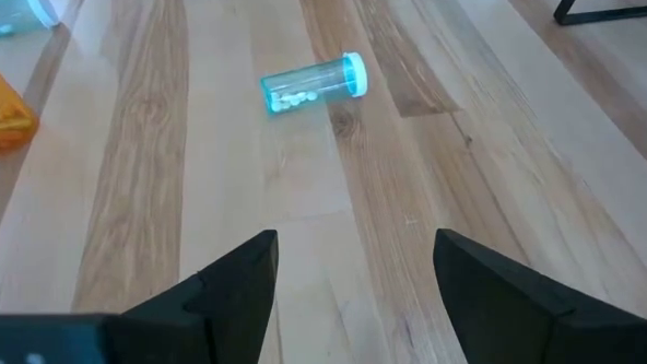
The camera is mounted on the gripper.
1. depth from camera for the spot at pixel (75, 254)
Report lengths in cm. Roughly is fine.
around 17 centimeters
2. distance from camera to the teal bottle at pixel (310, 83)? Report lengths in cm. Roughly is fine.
around 22 centimeters
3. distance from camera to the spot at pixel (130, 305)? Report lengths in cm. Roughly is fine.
around 16 centimeters
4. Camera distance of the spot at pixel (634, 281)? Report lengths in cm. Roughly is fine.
around 16 centimeters
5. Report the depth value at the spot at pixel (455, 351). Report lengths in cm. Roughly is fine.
around 15 centimeters
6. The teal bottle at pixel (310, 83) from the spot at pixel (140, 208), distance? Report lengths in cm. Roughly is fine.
around 12 centimeters
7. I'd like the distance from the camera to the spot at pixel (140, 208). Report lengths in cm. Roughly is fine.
around 18 centimeters
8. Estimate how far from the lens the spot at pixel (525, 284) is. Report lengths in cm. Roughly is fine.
around 7 centimeters
